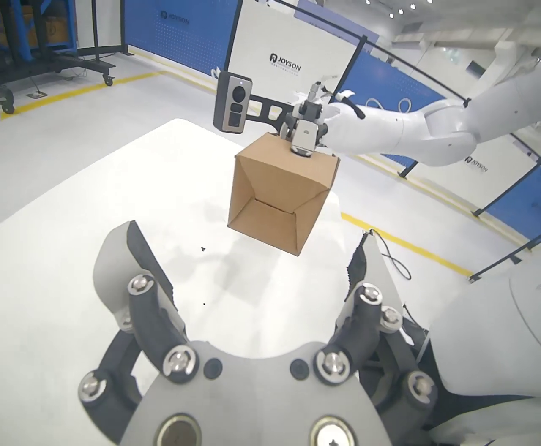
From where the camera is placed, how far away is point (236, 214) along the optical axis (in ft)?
0.668

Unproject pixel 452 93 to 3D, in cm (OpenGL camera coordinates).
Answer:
(238.1, 164.5, -226.4)

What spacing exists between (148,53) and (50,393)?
3.858 metres

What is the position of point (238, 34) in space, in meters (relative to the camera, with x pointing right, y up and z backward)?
(-0.239, 2.312, -2.308)

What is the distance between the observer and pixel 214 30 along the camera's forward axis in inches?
91.65

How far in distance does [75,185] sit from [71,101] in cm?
195.7

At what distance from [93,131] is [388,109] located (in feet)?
10.198

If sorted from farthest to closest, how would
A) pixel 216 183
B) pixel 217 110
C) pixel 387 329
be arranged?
pixel 216 183 > pixel 217 110 > pixel 387 329

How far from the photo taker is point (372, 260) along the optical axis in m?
0.095

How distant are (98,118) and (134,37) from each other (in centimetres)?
209.6

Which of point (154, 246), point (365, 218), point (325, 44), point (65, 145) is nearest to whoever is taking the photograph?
point (154, 246)

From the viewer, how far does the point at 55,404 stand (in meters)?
0.176

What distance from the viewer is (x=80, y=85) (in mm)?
1758

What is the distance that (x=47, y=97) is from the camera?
147.2 centimetres

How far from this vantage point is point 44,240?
0.274m

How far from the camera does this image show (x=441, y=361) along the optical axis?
1.124 feet

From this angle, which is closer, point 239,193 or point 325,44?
point 239,193

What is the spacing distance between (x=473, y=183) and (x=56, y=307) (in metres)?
4.394

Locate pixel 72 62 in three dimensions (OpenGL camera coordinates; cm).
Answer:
(-172.4, 151.8, -166.9)

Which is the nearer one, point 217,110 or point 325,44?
point 217,110

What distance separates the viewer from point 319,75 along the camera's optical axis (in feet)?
7.868

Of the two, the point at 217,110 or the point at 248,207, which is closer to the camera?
the point at 248,207

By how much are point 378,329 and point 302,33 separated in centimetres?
308.8
